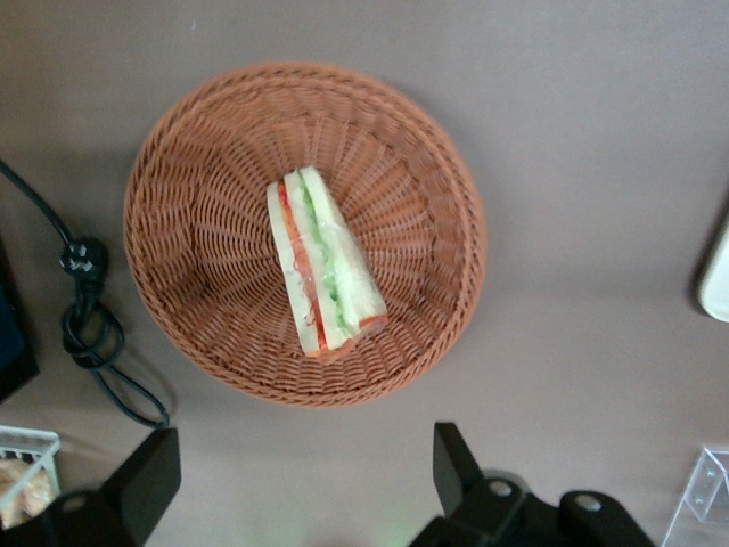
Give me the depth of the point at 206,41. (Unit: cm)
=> 35.1 centimetres.
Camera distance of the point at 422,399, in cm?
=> 47.3 centimetres.
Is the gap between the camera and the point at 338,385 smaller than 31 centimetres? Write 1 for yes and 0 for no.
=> 0
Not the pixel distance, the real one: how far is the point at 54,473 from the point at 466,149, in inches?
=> 23.3 inches.
